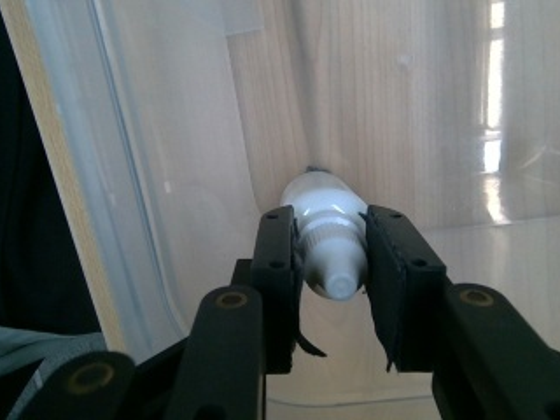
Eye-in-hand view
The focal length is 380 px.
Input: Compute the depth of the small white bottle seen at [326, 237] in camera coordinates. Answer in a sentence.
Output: The z-distance from the camera to the small white bottle seen at [326, 237] is 92 mm.
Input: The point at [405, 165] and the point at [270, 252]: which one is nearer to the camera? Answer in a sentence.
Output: Between the point at [405, 165] and the point at [270, 252], the one that comes first in depth is the point at [270, 252].
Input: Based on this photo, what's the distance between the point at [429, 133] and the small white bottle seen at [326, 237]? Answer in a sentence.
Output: A string stretched from the point at [429, 133] to the small white bottle seen at [326, 237] would measure 88 mm.
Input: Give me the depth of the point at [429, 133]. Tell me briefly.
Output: The depth of the point at [429, 133] is 153 mm.
